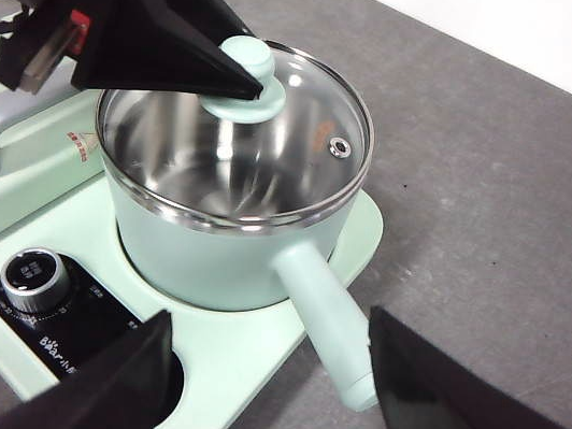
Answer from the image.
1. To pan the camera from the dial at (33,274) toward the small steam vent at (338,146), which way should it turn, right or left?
right
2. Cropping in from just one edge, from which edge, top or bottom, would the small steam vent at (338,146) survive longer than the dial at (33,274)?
bottom
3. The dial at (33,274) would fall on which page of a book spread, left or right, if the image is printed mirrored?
right
